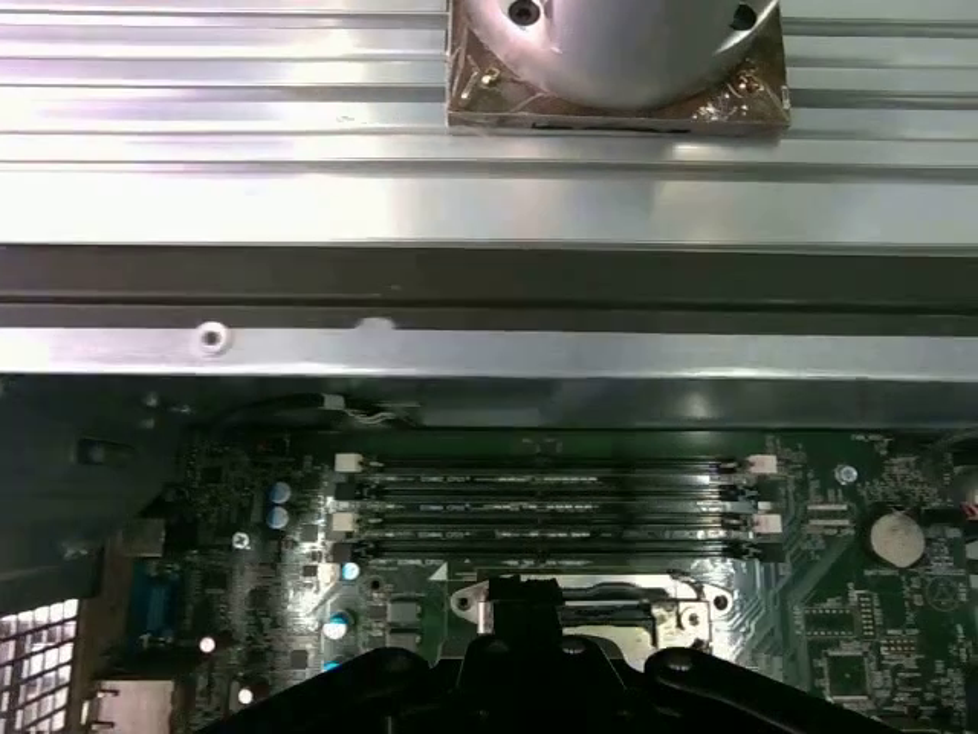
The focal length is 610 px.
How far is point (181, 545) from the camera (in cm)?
21.4
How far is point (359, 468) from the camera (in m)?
0.215
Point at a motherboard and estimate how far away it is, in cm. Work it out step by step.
Pixel: (799, 557)
Edge pixels: (136, 577), (968, 579)
Apparent span = sqrt((968 - 136)**2 + (579 - 577)**2) = 832 px
Real span ~ 30.9 cm
Distance = focal length * real span / apparent span = 610 * 30.9 / 832 = 22.7 cm
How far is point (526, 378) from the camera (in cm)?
8.8
